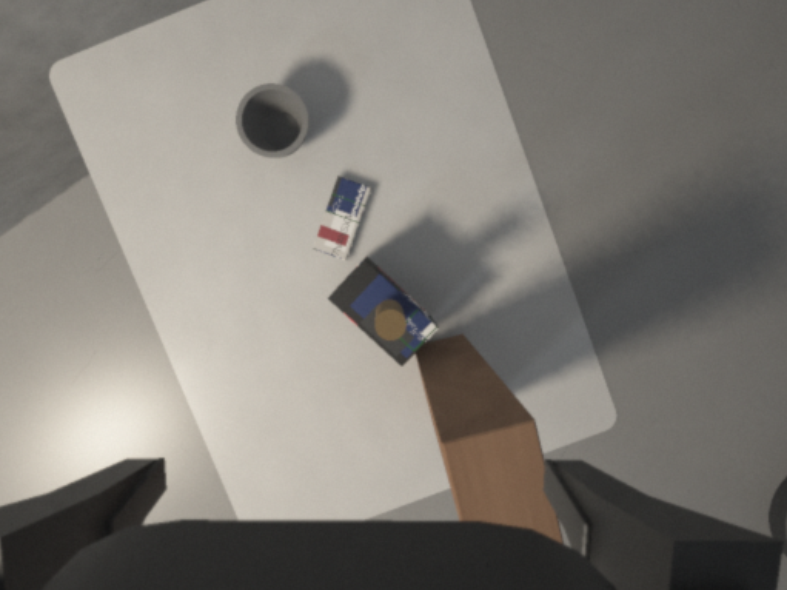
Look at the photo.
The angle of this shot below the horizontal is 84°.
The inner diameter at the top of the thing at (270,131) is 4.0 cm.
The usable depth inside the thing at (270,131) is 3.3 cm.
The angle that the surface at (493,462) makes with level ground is 0°.
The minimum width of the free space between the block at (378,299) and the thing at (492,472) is 0.6 cm.
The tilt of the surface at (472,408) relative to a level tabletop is 90°.
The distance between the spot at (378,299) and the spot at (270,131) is 14.9 cm.
